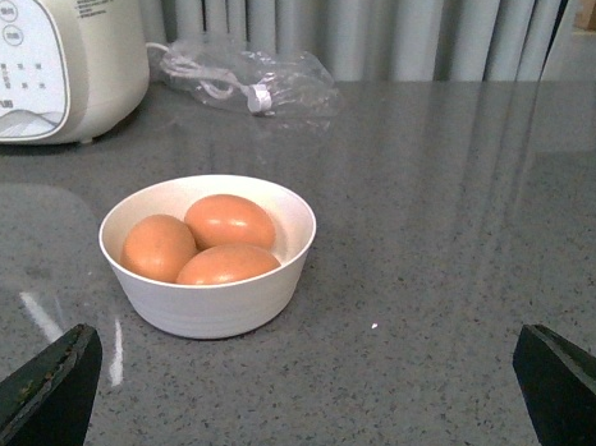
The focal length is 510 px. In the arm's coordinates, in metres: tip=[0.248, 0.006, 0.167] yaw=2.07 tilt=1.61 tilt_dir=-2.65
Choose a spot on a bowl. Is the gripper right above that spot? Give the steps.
Bowl: pixel (212, 302)
Spot straight below the gripper: below the image
Error right in the image ≈ -0.031 m
Error up in the image ≈ 0.117 m
Image right, in the arm's axes = (cos(yaw), sin(yaw)) = (cos(2.07), sin(2.07)) = (-0.479, 0.878)
Image up, in the arm's axes = (-sin(yaw), cos(yaw)) = (-0.878, -0.479)
Move = error right × image right + error up × image up = -0.031 × (-0.479, 0.878) + 0.117 × (-0.878, -0.479) = (-0.088, -0.083) m
Target = tip + move = (0.248, 0.006) + (-0.088, -0.083) = (0.160, -0.077) m
Length of the move = √((-0.088)² + (-0.083)²) = 0.121 m
Lined up (within 0.02 m)? 0.121 ≥ 0.02, so no
